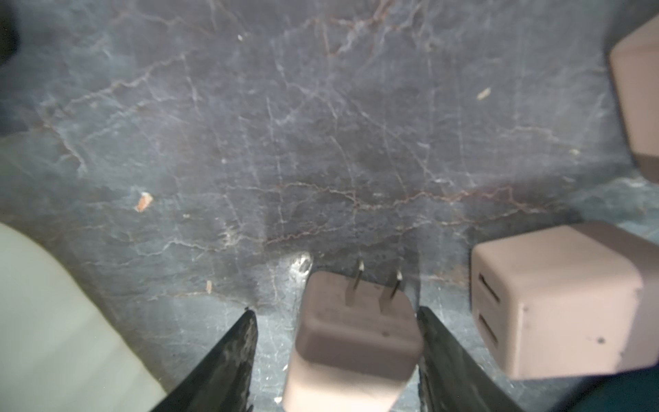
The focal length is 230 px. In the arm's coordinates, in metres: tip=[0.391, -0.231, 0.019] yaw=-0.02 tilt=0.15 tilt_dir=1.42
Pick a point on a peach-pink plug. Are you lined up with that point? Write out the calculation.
Peach-pink plug: pixel (356, 329)
Where the gripper would land: (331, 331)
Error right in the picture: about 0.008 m
Error up in the picture: about 0.019 m
Picture right, in the arm's axes = (cos(yaw), sin(yaw)) = (cos(-0.02), sin(-0.02)) = (1.000, -0.020)
Picture up, in the arm's axes = (-sin(yaw), cos(yaw)) = (0.020, 1.000)
Move = error right * picture right + error up * picture up = 0.008 * (1.000, -0.020) + 0.019 * (0.020, 1.000) = (0.008, 0.019) m
Target = tip + move = (0.391, -0.231) + (0.008, 0.019) = (0.399, -0.212) m
Distance to move = sqrt(0.008^2 + 0.019^2) = 0.021 m
Lined up (within 0.02 m)? 0.021 >= 0.02, so no
